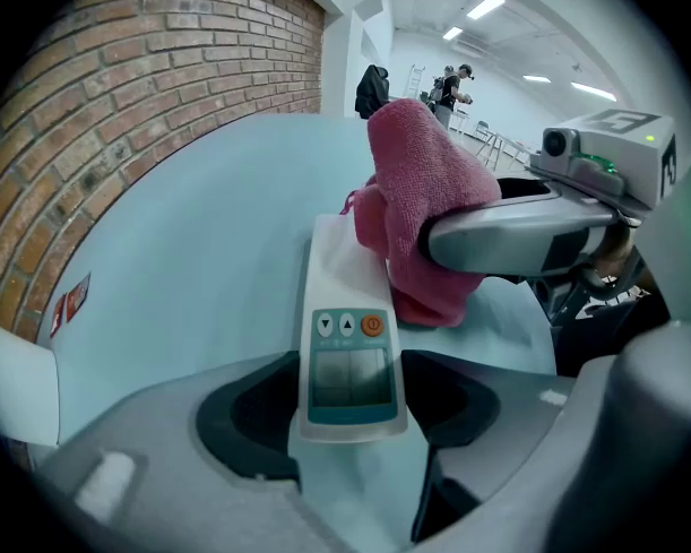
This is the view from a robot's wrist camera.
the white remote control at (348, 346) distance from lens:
9.6cm
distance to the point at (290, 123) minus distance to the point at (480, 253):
30.3cm
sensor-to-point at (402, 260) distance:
8.3cm
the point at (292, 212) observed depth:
16.8cm
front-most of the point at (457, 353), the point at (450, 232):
the point at (450, 232)
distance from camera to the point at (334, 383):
8.6cm
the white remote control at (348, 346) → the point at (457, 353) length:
8.5cm
